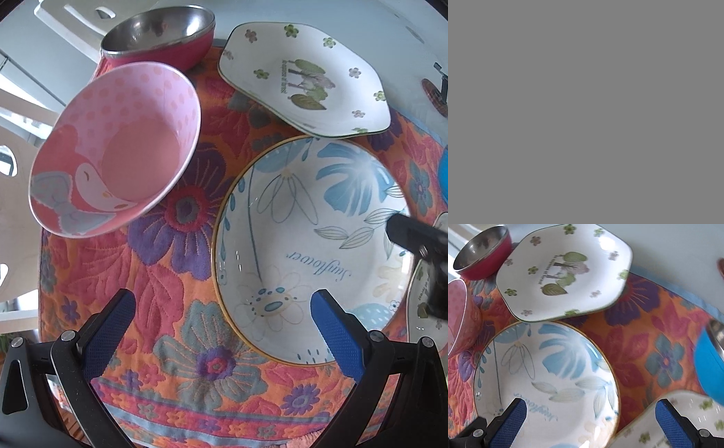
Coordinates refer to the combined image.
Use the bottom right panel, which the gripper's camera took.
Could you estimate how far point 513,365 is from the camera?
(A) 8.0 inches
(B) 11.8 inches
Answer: A
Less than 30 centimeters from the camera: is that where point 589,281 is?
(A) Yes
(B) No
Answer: A
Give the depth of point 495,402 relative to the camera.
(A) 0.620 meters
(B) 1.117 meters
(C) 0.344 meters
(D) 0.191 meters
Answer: D
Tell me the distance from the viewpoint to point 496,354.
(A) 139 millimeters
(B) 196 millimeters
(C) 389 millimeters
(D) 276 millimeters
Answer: B
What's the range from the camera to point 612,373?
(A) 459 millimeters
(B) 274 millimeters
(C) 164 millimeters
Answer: C
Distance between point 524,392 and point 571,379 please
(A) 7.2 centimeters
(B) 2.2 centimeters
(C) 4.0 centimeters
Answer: A
